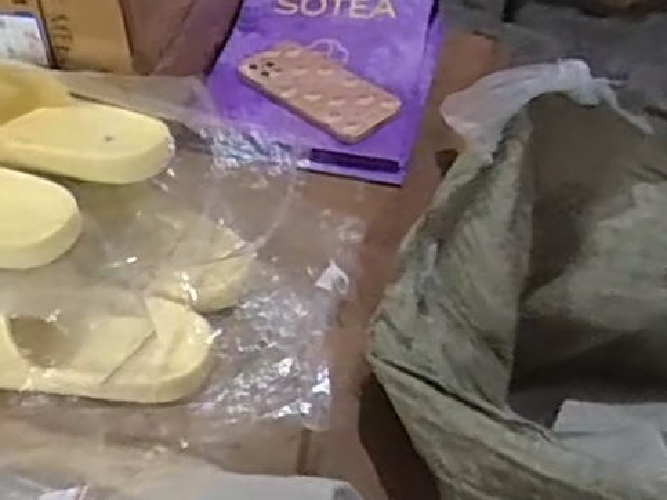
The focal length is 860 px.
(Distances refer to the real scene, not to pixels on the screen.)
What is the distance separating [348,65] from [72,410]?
1.426 ft

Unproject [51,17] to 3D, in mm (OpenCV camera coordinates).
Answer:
(-216, -179, 649)

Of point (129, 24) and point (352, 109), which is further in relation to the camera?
point (352, 109)

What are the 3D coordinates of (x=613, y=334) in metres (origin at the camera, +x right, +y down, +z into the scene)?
(0.213, 0.065, 0.658)

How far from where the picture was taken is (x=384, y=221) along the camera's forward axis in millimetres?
754

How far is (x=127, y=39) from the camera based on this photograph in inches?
25.82

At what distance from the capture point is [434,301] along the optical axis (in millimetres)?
628

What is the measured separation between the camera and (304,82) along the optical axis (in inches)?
31.99

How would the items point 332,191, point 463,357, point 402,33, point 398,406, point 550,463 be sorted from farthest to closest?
1. point 402,33
2. point 332,191
3. point 463,357
4. point 398,406
5. point 550,463

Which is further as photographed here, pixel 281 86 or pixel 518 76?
pixel 281 86

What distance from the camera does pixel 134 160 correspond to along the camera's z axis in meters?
0.608

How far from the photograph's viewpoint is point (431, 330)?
1.997 ft

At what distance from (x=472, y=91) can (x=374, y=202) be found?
0.199m

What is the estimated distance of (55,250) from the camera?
22.48 inches

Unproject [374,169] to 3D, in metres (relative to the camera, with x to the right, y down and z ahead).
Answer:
(0.037, -0.072, 0.769)

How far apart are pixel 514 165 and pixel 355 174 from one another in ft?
0.713

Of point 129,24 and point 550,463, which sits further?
point 129,24

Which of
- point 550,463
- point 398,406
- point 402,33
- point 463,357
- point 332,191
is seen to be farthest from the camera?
point 402,33

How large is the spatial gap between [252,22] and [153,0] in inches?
9.09

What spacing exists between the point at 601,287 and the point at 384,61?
1.098 feet

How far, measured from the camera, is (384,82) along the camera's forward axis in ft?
2.785

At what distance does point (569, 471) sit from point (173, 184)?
399 mm

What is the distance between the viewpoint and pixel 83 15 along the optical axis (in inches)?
25.33
